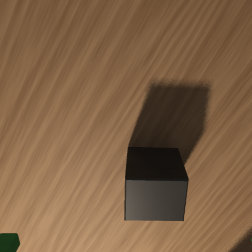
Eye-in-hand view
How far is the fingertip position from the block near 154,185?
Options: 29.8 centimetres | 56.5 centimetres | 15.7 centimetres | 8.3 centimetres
8.3 centimetres
